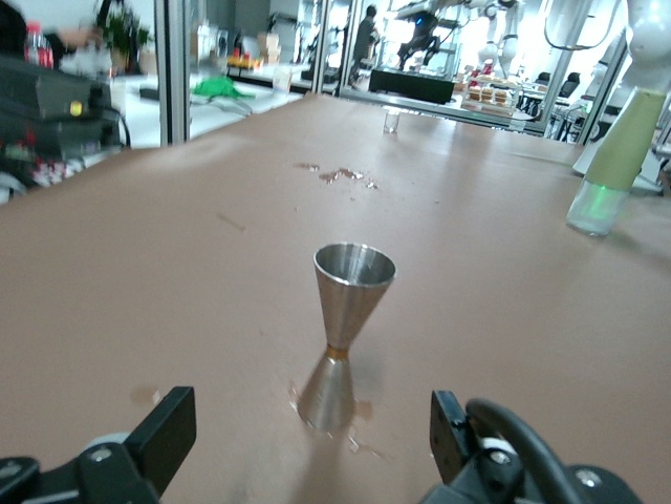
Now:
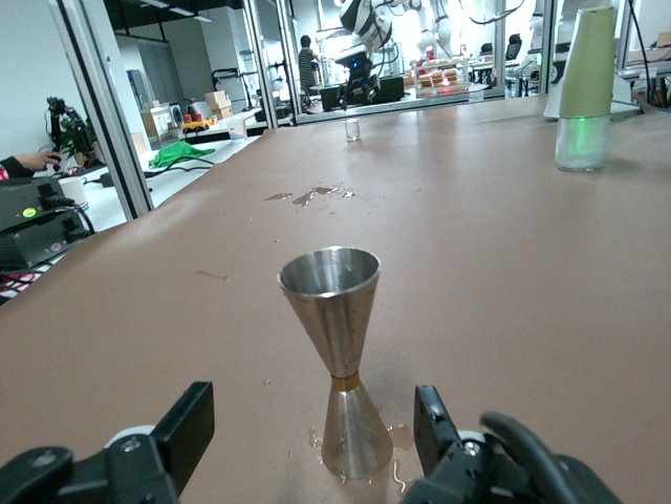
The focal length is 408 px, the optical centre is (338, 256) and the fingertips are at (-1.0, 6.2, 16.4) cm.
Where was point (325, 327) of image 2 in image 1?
[338, 306]
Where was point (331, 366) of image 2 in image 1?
[330, 337]
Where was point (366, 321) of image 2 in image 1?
[370, 312]
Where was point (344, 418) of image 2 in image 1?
[326, 381]
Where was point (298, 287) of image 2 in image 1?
[325, 267]
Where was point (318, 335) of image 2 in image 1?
[330, 310]
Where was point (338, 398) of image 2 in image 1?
[326, 363]
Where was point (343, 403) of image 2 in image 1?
[329, 369]
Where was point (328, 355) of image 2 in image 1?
[332, 328]
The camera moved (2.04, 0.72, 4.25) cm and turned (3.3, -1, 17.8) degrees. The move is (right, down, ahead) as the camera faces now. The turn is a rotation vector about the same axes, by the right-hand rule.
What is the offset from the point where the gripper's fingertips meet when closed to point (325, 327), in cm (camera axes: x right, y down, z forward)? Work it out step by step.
Match in image 1: (338, 306)
Lens distortion: small
With the camera's turn undone = (338, 306) rotated by (-3.3, 1, -17.8) degrees = (364, 326)
Disparity in x = 364 - 325 = 39 px
Pixels from centre = 364 - 338 = 26 px
Depth = (focal length · move right - pixels from centre · move ahead) / disparity = (408 · 2.04 - 26 · 4.25) / 39 = (832.32 - 110.5) / 39 = 721.82 / 39 = 18.5 cm
Right of the camera = (x - centre x) · depth / focal length = (325 - 338) · 18.5 / 408 = -0.6 cm
Down from the camera = (y - centre y) · depth / focal length = (327 - 256) · 18.5 / 408 = 3.2 cm
Offset = (right, down, depth) - fingertips = (-0.6, 3.2, 18.5) - (-1.0, 6.2, 16.4) = (0.4, -3.0, 2.1) cm
Between the fingers? no
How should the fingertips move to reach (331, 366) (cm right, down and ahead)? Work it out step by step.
Match in image 1: (330, 337)
Lens distortion: small
With the camera's turn undone = (330, 337) rotated by (-3.3, 1, -17.8) degrees = (366, 359)
Disparity in x = 366 - 331 = 35 px
Pixels from centre = 366 - 338 = 28 px
Depth = (focal length · move right - pixels from centre · move ahead) / disparity = (408 · 2.04 - 28 · 4.25) / 35 = (832.32 - 119) / 35 = 713.32 / 35 = 20.4 cm
Right of the camera = (x - centre x) · depth / focal length = (331 - 338) · 20.4 / 408 = -0.3 cm
Down from the camera = (y - centre y) · depth / focal length = (366 - 256) · 20.4 / 408 = 5.5 cm
Offset = (right, down, depth) - fingertips = (-0.3, 5.5, 20.4) - (-1.0, 6.2, 16.4) = (0.7, -0.7, 4.0) cm
Between the fingers? no
